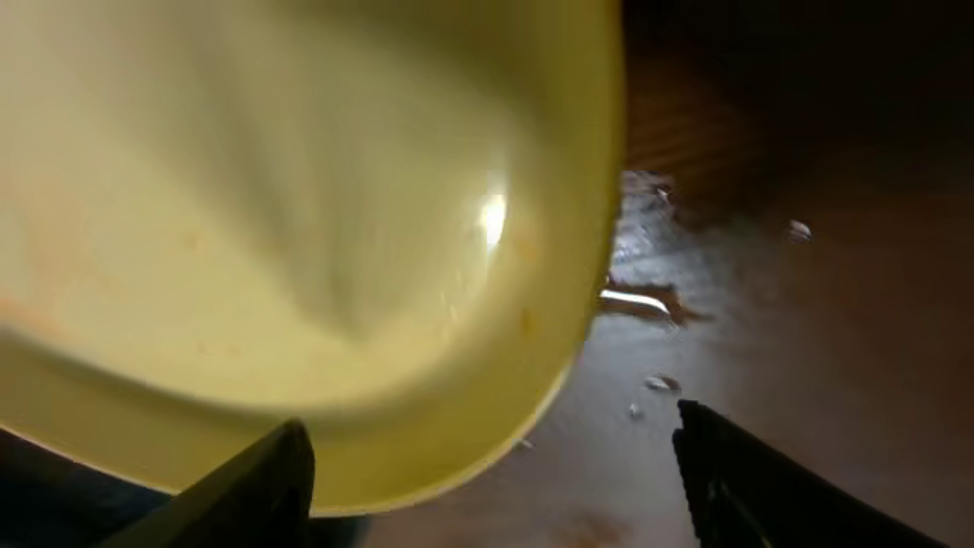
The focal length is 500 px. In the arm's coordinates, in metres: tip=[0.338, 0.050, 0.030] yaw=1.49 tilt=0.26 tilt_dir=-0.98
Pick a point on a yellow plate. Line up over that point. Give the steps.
Yellow plate: at (309, 174)
Where the gripper would land: (501, 375)
Offset right in the image ≈ -0.046 m
Offset up in the image ≈ 0.038 m
Image right, in the arm's axes = (cos(yaw), sin(yaw)) = (cos(1.49), sin(1.49)) = (0.081, 0.997)
Image up, in the arm's axes = (-sin(yaw), cos(yaw)) = (-0.997, 0.081)
Move = offset right × image right + offset up × image up = -0.046 × (0.081, 0.997) + 0.038 × (-0.997, 0.081) = (-0.042, -0.043) m
Target = tip + move = (0.338, 0.050) + (-0.042, -0.043) = (0.296, 0.007) m
Length of the move = √((-0.042)² + (-0.043)²) = 0.060 m
Lined up before the move (within 0.02 m)? 0.060 ≥ 0.02, so no
